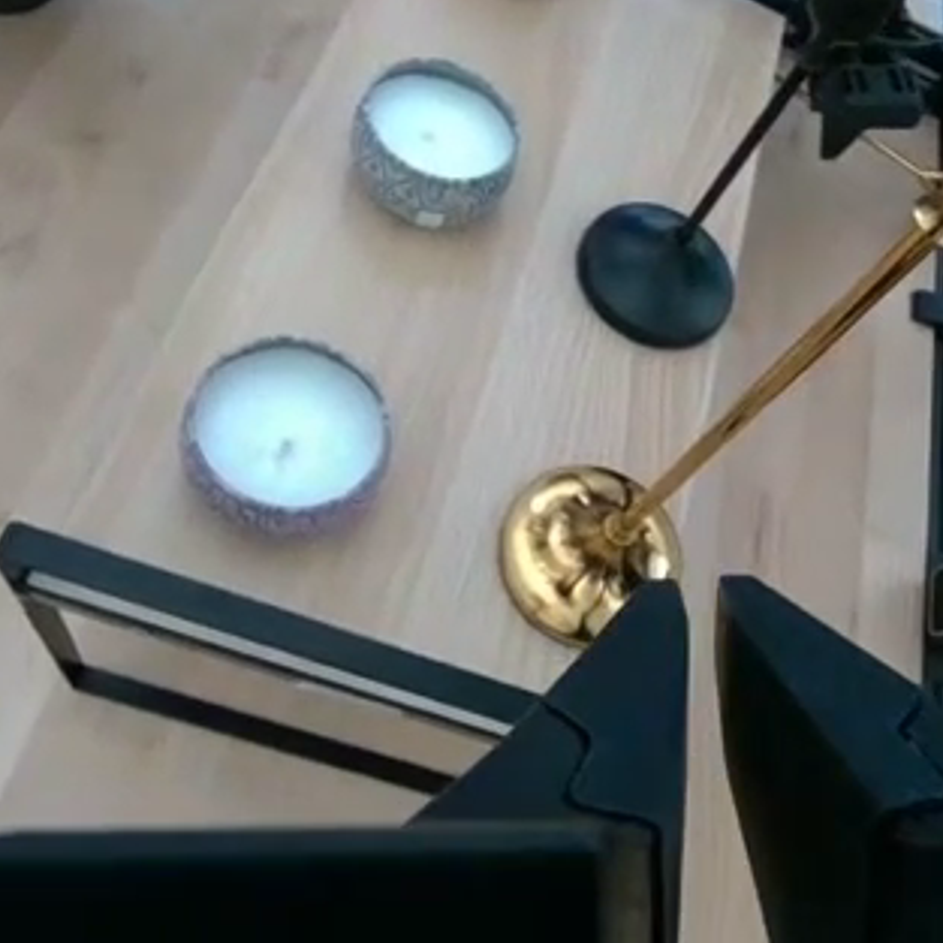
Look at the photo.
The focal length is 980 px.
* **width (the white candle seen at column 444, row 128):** 5.6 cm
